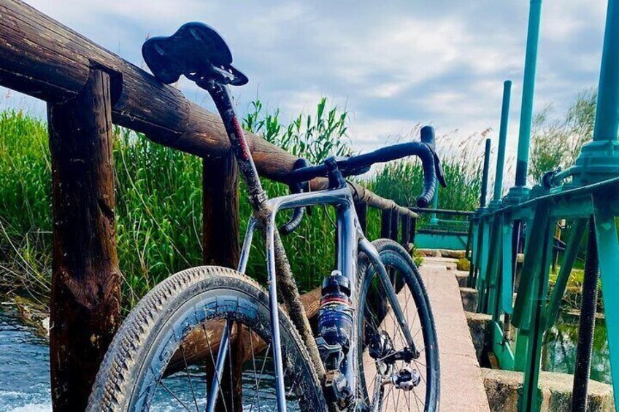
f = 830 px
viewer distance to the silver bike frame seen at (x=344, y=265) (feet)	7
